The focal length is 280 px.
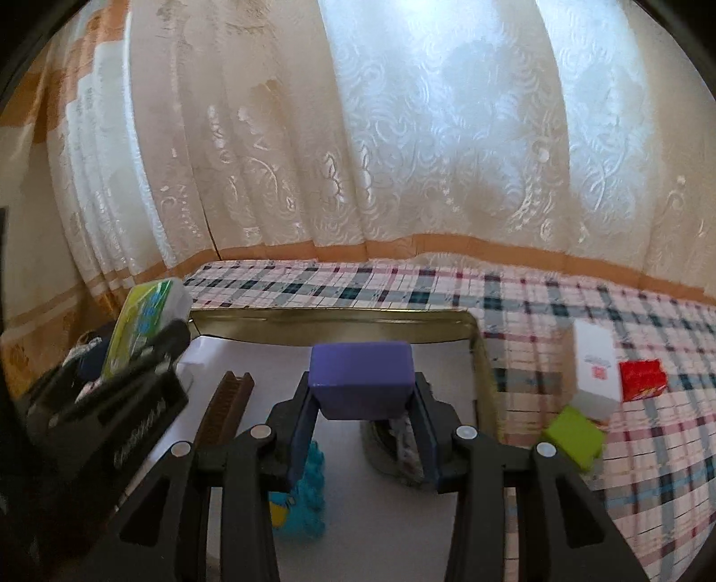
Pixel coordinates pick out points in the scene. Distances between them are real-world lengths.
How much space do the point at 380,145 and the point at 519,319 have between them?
25.1cm

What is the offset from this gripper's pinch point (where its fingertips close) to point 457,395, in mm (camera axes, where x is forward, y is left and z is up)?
(54, -68, -26)

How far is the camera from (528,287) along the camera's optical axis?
0.968ft

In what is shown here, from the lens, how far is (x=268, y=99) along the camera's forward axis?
0.290 metres

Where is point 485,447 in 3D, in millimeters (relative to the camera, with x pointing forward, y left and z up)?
(65, -35, -40)

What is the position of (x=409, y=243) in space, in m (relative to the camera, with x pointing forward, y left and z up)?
(0.371, -0.066, 0.090)

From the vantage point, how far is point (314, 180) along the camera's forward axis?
0.339 meters

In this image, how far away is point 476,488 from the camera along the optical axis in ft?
0.168

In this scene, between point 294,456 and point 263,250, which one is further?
point 263,250

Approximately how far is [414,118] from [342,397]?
12.70 inches

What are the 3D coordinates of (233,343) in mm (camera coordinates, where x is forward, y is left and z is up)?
(261, 131, -36)

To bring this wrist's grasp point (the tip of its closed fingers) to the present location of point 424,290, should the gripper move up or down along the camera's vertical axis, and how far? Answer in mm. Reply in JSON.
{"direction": "up", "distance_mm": 58}

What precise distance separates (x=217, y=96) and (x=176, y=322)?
380 mm

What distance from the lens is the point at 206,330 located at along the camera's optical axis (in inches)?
10.39

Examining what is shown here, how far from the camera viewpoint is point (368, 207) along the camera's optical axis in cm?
34.0

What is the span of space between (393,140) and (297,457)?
12.88 inches

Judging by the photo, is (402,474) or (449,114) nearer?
(402,474)

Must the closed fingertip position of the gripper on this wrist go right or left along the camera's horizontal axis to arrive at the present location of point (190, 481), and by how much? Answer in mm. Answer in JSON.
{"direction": "left", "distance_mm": 47}

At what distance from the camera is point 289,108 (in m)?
0.275

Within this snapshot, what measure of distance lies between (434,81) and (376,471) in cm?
40.0

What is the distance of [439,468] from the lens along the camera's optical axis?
0.065 m

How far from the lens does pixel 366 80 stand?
9.09 inches

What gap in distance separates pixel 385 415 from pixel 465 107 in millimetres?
333

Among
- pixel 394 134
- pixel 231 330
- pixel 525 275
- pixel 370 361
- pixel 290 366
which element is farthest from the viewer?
pixel 525 275

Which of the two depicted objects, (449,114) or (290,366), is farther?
(449,114)

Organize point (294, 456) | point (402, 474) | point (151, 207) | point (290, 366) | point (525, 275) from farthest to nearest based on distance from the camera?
point (151, 207) → point (525, 275) → point (290, 366) → point (402, 474) → point (294, 456)

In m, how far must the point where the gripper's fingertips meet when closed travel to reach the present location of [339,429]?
0.070
